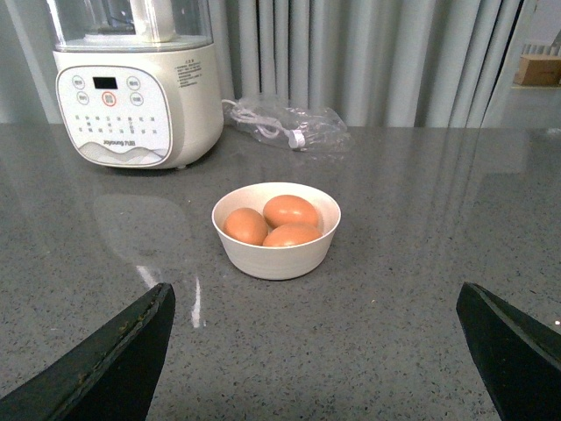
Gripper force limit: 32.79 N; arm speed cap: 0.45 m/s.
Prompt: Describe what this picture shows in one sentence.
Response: A white bowl of brown eggs sits on a dark speckled tabletop, with a white kitchen appliance and a clear plastic bag behind it and two dark gripper fingers in the foreground.

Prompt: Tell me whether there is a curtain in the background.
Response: Yes, there is.

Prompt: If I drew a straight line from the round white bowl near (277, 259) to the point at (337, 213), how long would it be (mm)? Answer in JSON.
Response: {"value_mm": 77}

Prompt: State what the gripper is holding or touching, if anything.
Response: The gripper is not holding or touching anything.

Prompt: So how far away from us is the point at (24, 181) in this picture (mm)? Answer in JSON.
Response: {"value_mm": 504}

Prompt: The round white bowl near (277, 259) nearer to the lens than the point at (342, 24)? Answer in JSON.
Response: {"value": true}

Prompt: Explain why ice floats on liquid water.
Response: Ice floats because water expands as it freezes, making ice less dense than liquid water.

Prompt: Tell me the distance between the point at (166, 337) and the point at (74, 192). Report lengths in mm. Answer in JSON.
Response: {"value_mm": 454}

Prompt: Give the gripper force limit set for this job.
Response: 32.79 N

